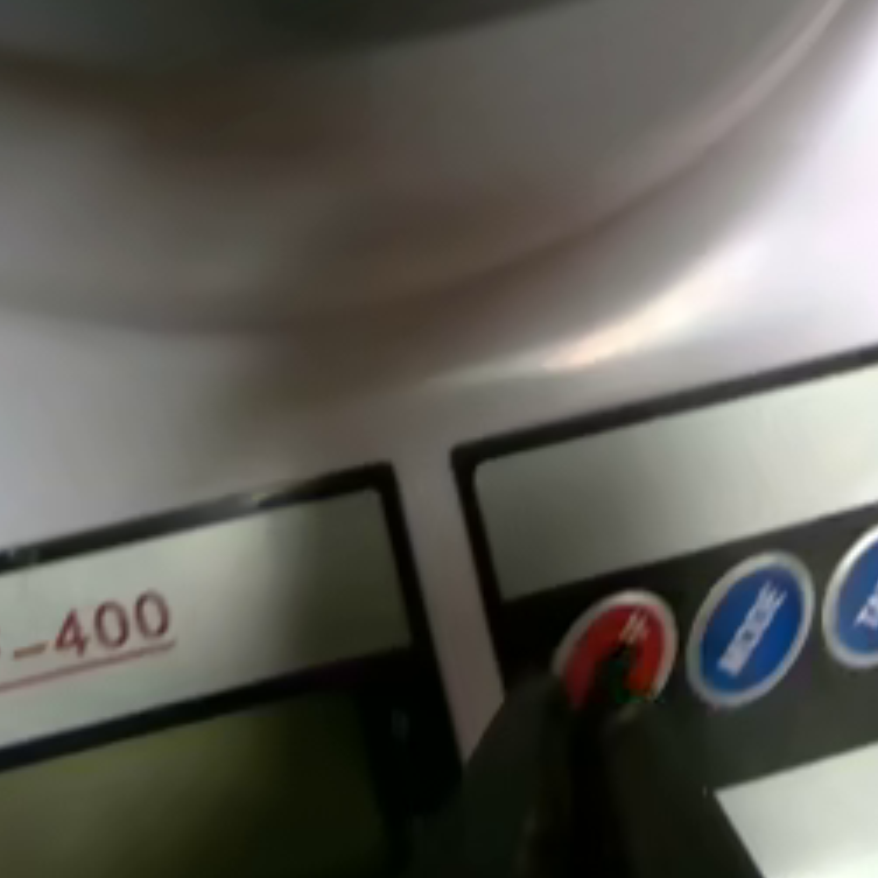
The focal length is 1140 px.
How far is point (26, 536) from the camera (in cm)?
10.2
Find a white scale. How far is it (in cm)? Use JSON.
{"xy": [54, 599], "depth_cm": 10.2}
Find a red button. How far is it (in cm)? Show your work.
Location: (631, 620)
Endpoints: (559, 652), (677, 641)
Size in pixels = sqrt((677 - 559)^2 + (652 - 641)^2) = 119 px
True size ≈ 1.2 cm
Depth = focal length * true size / size in pixels = 1140 * 1.2 / 119 = 11.5 cm
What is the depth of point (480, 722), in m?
0.108
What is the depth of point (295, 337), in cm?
10.6
